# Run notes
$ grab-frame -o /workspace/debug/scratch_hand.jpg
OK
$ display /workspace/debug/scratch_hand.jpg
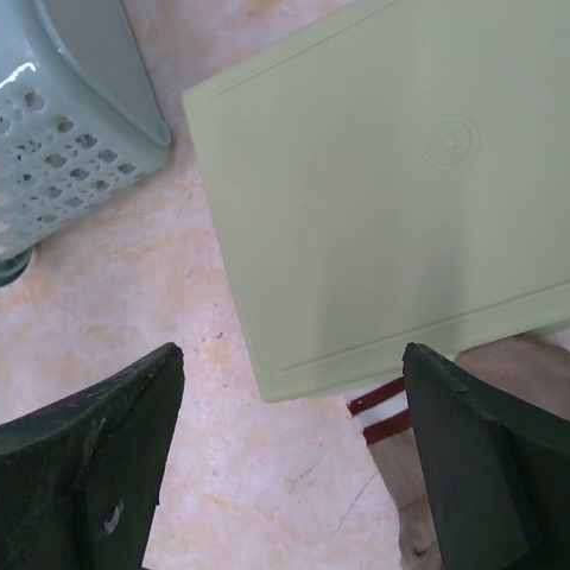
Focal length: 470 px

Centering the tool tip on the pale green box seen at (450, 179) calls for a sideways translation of 7.2 cm to the right.
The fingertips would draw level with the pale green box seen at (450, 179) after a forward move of 10.1 cm.
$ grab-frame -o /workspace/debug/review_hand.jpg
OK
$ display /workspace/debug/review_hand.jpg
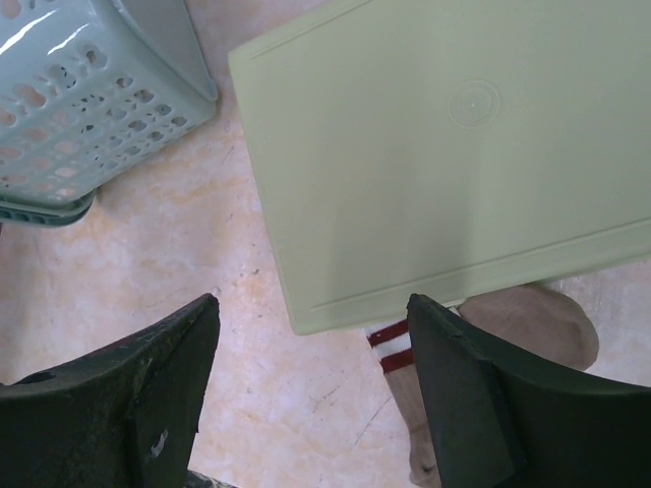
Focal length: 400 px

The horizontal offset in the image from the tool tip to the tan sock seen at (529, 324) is 14.2 cm to the right.
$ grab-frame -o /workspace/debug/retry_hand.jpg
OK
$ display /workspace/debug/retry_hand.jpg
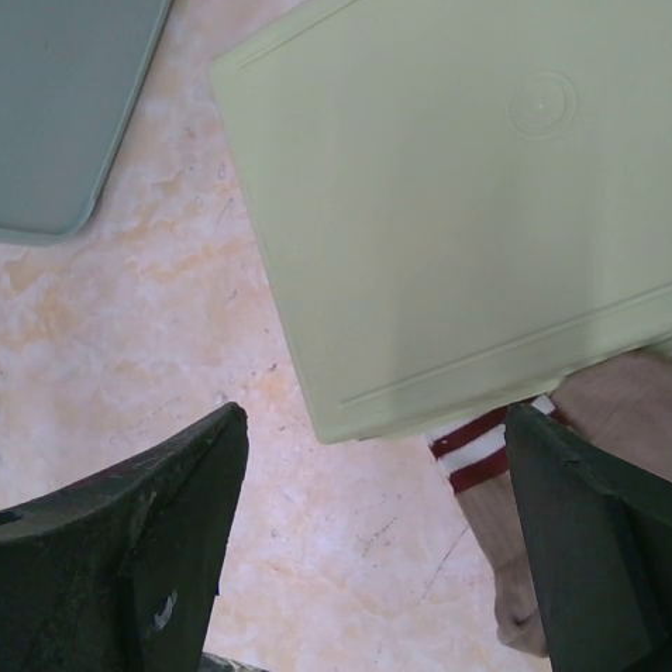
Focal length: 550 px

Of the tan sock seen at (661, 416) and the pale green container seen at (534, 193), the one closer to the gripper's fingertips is the pale green container.
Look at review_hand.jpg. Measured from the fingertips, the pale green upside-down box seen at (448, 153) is 11.6 cm away.
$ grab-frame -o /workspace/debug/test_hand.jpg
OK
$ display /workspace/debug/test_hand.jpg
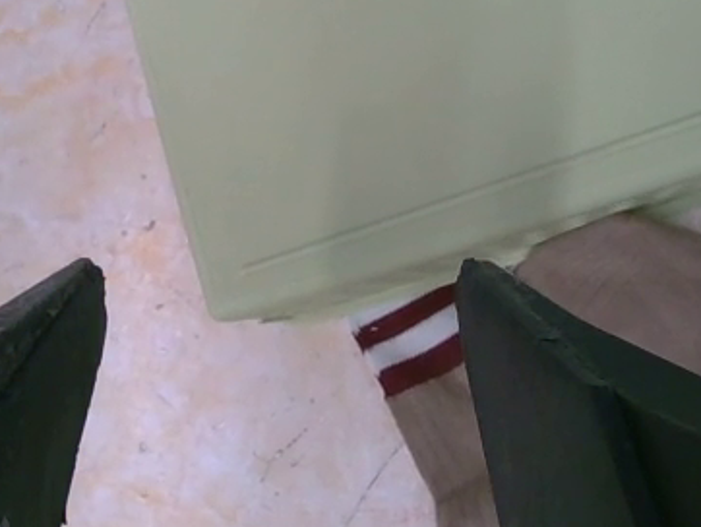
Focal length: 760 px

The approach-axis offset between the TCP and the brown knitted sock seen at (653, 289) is 6.5 cm.
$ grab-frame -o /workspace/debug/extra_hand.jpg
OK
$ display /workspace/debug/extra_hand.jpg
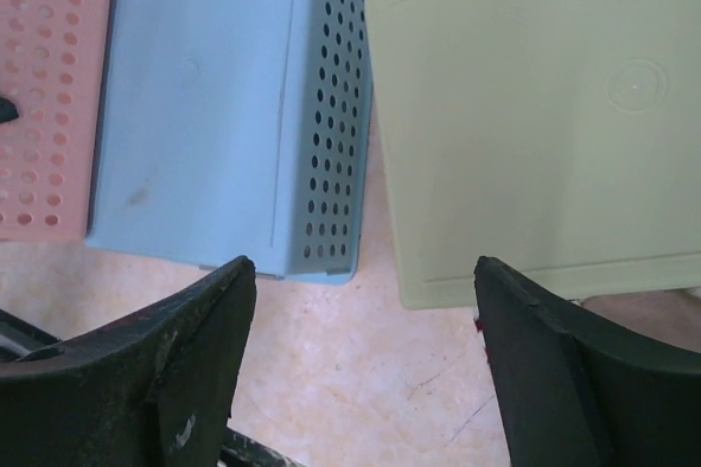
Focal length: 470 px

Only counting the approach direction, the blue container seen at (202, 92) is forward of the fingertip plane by 18.3 cm.
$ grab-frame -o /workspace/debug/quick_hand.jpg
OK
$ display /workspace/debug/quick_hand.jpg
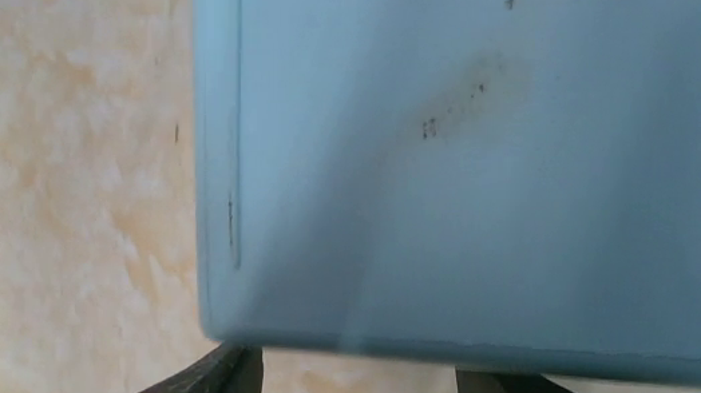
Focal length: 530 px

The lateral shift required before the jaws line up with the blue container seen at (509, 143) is 2.5 cm to the right.
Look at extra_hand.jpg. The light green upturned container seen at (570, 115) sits 22.9 cm from the camera.
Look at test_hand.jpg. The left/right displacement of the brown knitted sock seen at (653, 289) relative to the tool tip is 13.4 cm to the right.
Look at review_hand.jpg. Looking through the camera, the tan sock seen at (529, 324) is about 26.7 cm away.
